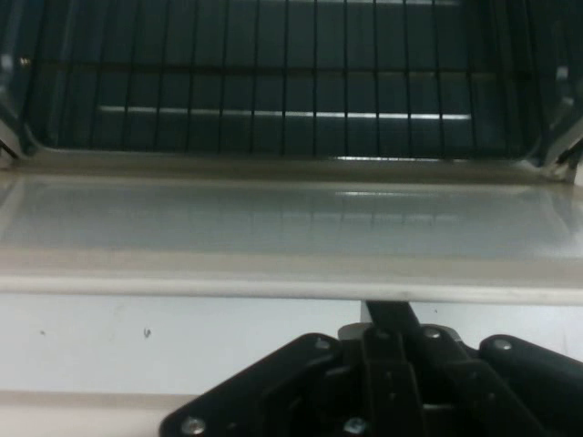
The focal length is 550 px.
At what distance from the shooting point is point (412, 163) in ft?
1.34

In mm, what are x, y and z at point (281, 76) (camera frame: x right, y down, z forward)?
(-8, -112, 436)

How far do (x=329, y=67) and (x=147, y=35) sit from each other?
14.9 cm

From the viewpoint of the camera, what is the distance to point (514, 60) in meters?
0.42

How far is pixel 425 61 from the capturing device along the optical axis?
439 mm

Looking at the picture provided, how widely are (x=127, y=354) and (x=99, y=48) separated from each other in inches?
9.40

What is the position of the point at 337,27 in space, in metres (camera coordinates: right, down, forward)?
(0.037, -0.155, 0.450)

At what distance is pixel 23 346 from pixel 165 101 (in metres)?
0.21

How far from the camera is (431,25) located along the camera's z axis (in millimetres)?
448

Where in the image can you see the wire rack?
[273, 90]

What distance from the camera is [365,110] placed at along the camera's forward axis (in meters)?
0.43

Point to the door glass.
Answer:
(292, 227)

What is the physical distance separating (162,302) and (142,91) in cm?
16.5

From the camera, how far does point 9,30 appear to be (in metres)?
0.38

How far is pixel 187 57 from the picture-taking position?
44.0cm

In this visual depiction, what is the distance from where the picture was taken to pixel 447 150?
1.358 feet
